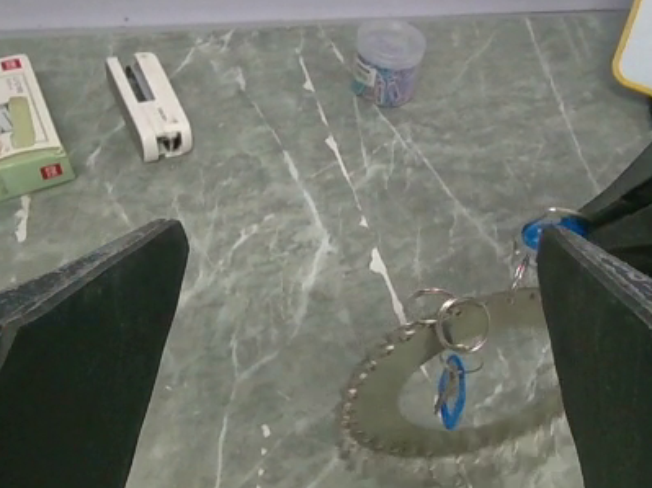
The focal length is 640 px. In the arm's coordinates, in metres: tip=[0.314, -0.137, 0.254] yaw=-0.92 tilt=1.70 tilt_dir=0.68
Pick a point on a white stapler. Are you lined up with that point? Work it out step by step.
White stapler: at (149, 103)
Going straight down, the gripper lands: below the image
Offset right in the image ≈ -0.147 m
Offset up in the image ≈ 0.280 m
Image right, in the arm's axes = (cos(yaw), sin(yaw)) = (cos(-0.92), sin(-0.92)) = (0.606, -0.796)
Image up, in the arm's axes = (-sin(yaw), cos(yaw)) = (0.796, 0.606)
Move = offset right × image right + offset up × image up = -0.147 × (0.606, -0.796) + 0.280 × (0.796, 0.606) = (0.134, 0.287) m
Target = tip + move = (0.314, -0.137) + (0.134, 0.287) = (0.448, 0.150) m
Length of the move = √(0.134² + 0.287²) = 0.317 m
Lined up (within 0.02 m)? 0.317 ≥ 0.02, so no
